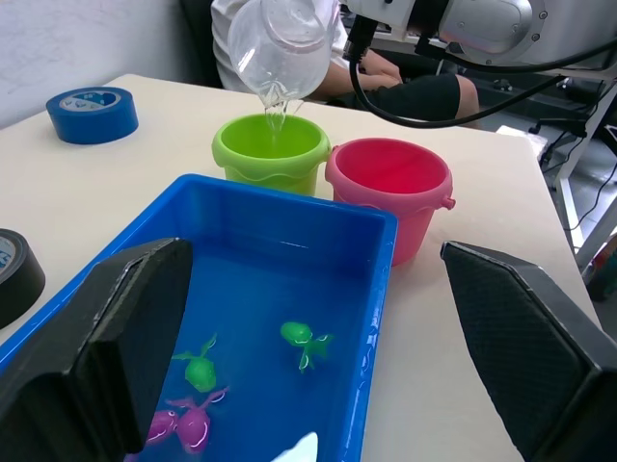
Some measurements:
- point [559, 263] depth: 0.396 m.
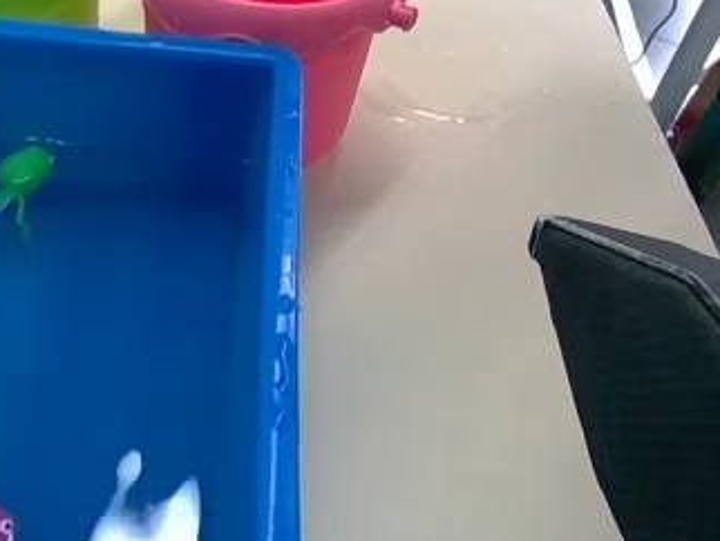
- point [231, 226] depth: 0.336 m.
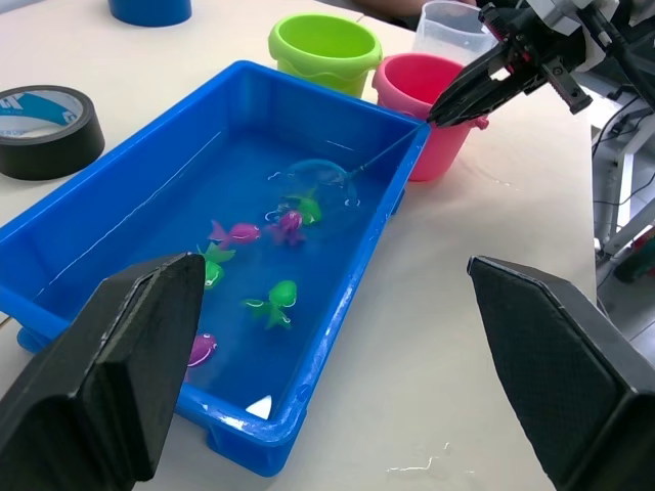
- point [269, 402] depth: 0.239 m.
